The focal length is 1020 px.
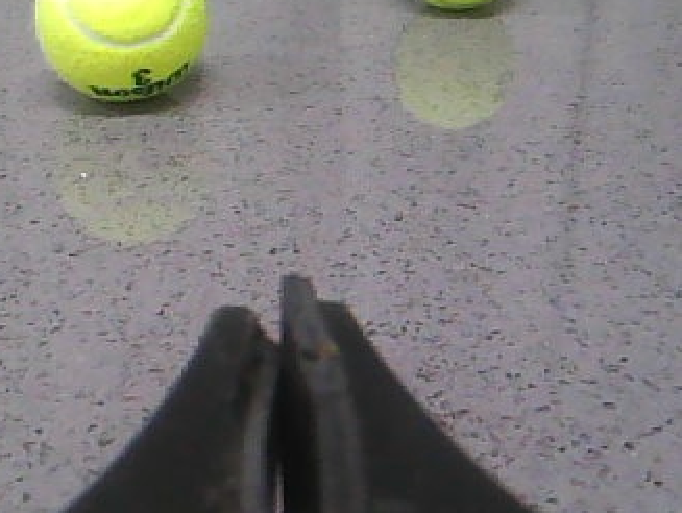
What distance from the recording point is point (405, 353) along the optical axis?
0.862 ft

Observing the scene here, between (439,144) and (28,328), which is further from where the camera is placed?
(439,144)

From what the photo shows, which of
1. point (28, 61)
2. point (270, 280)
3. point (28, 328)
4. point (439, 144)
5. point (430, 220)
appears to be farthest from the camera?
point (28, 61)

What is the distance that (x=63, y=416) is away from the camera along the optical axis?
0.24 meters

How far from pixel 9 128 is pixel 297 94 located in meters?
0.12

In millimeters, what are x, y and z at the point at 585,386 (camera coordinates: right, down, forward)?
(57, 30, 253)

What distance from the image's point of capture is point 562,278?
0.29 m

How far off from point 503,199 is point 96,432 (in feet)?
0.52

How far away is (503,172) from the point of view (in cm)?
35.4

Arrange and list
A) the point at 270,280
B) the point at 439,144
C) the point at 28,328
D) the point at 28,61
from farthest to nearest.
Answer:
1. the point at 28,61
2. the point at 439,144
3. the point at 270,280
4. the point at 28,328

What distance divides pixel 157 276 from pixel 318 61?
0.614 ft

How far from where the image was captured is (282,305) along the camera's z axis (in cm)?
12.1

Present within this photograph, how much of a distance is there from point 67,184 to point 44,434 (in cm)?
12.8

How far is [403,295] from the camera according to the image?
28.6cm

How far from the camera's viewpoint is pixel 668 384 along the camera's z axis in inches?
10.00

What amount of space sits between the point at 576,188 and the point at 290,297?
23.7cm

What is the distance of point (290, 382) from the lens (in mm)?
109

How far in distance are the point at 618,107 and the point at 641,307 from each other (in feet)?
0.47

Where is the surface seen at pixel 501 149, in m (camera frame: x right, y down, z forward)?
(0.058, -0.039, 0.369)

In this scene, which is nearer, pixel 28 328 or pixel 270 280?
pixel 28 328

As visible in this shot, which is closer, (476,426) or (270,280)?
(476,426)

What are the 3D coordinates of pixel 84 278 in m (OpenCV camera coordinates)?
(-0.073, 0.006, 0.292)

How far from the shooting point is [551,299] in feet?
0.94
